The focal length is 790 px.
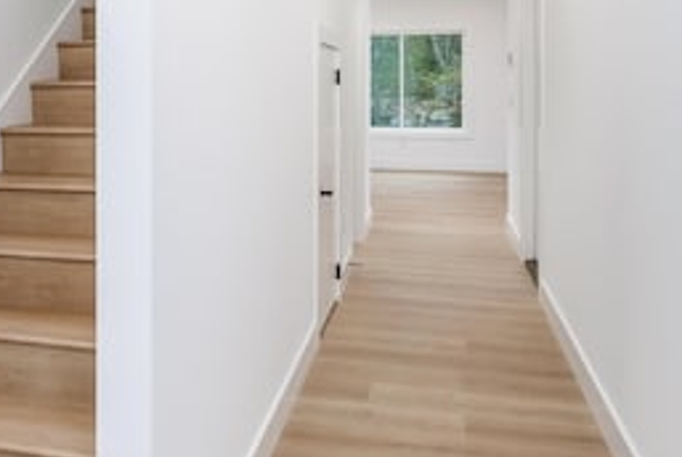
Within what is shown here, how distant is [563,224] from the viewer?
13.5 feet

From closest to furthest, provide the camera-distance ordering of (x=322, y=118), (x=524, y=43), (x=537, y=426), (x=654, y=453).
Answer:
(x=654, y=453)
(x=537, y=426)
(x=322, y=118)
(x=524, y=43)

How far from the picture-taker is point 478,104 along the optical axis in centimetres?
1173

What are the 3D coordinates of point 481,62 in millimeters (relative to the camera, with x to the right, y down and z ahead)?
(1963, -2435, 11656)

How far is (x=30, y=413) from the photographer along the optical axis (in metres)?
2.15

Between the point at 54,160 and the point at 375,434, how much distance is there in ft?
5.26

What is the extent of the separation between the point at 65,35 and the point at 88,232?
125 cm

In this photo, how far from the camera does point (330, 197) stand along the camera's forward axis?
4.29 m

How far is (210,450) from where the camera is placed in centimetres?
212

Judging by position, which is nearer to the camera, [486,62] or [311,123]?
[311,123]

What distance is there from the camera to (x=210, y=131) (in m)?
1.99

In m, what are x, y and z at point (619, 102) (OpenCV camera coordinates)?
(0.92, -0.44, 2.81)

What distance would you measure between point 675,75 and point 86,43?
241cm

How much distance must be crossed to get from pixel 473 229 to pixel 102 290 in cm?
604

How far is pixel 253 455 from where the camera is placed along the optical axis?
261 centimetres

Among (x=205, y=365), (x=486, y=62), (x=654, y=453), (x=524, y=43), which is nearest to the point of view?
(x=205, y=365)

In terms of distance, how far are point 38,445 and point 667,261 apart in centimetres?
172

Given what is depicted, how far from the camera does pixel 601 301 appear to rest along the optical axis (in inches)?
128

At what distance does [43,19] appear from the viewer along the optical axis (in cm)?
323

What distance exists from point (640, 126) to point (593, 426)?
1.29 m

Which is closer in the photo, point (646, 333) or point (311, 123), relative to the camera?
point (646, 333)

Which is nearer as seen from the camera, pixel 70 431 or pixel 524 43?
pixel 70 431

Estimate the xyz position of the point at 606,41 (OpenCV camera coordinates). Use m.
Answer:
(0.94, -0.70, 3.00)
